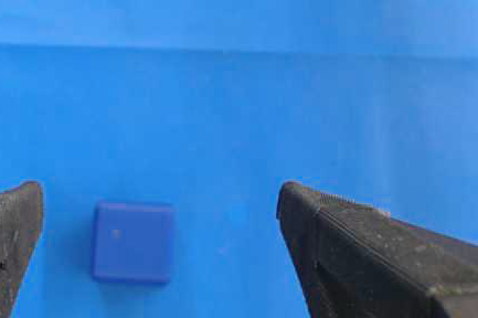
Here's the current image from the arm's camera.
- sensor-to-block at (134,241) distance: 33.7 cm.
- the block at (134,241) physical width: 4.0 cm.
